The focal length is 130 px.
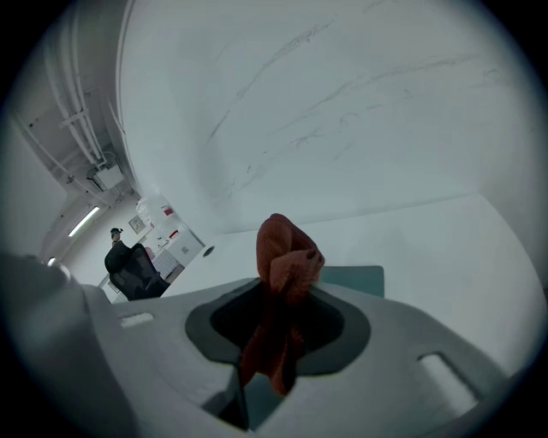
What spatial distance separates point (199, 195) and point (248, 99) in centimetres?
48.3

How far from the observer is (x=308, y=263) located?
0.09m

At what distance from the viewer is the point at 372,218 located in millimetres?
203

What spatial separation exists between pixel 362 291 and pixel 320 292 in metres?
0.08

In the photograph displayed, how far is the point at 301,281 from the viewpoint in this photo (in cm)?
8.3

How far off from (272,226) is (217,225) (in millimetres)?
595

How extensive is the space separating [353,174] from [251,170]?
0.732 feet

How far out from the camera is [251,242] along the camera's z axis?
0.38m

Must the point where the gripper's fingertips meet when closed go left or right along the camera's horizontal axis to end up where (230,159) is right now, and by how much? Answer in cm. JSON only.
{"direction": "left", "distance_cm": 10.8}

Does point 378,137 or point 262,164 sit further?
point 262,164

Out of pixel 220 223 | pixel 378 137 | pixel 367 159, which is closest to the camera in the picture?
pixel 378 137

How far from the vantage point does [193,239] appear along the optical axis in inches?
46.37

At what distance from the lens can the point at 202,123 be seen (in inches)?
11.16

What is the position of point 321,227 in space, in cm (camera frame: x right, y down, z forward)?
(10.1, 2.4, 26.6)

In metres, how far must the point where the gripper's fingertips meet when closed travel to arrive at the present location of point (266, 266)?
0.01

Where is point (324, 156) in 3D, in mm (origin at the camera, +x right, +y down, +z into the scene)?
(85, -103, 201)

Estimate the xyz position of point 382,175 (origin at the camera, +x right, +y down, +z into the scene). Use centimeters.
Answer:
(17.2, -6.5, 16.7)

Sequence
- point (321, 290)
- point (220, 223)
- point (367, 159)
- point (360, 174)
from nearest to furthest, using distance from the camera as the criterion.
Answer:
point (321, 290) → point (367, 159) → point (360, 174) → point (220, 223)

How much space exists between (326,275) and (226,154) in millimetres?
349

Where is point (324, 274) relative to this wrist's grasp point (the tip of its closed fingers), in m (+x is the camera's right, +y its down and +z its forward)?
(0.075, 0.026, 0.057)

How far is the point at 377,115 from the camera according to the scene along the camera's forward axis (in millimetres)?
122

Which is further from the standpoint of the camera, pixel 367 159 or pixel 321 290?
pixel 367 159

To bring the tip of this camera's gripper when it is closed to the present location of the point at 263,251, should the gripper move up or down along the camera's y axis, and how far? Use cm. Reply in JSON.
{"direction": "up", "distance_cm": 2.3}

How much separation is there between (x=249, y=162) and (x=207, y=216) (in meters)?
0.47

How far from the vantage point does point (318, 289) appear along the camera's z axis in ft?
0.26

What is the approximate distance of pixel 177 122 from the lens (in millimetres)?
325

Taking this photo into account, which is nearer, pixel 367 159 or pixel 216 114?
pixel 367 159
